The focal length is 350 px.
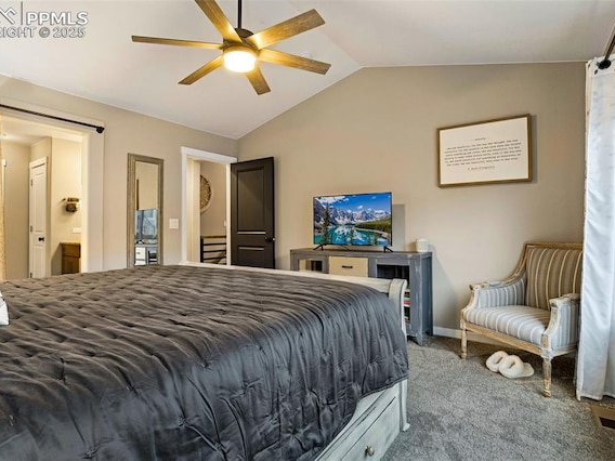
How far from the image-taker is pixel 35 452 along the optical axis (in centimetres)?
58

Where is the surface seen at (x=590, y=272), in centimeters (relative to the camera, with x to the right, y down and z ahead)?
(186, 27, 233)

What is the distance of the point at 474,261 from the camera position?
356 cm

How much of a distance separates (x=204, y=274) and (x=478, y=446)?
1866 mm

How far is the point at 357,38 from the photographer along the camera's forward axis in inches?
133

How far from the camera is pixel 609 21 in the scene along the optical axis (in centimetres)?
234

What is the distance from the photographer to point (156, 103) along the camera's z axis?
3.98 m

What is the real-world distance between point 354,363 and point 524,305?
2.44m

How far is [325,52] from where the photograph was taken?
3.71 metres

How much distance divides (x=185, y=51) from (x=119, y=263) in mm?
2380

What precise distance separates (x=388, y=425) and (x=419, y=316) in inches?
69.9

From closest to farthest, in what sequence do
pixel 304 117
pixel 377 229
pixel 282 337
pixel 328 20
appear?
pixel 282 337 → pixel 328 20 → pixel 377 229 → pixel 304 117

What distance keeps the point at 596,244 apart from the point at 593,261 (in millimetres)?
114

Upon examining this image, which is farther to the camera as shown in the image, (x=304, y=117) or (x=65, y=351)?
(x=304, y=117)

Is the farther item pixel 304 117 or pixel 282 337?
pixel 304 117

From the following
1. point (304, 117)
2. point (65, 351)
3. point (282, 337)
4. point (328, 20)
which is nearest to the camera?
point (65, 351)

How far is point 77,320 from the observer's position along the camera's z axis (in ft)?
3.86

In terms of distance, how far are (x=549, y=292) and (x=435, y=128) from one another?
1.93 meters

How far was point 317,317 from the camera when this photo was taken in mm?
1345

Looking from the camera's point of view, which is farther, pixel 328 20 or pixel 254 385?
pixel 328 20

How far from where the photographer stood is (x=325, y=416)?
123 cm

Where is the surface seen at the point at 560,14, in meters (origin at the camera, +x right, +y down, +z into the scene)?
(1.67, -1.43, 2.32)

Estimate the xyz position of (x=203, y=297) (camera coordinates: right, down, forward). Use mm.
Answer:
(-481, 306, 1577)
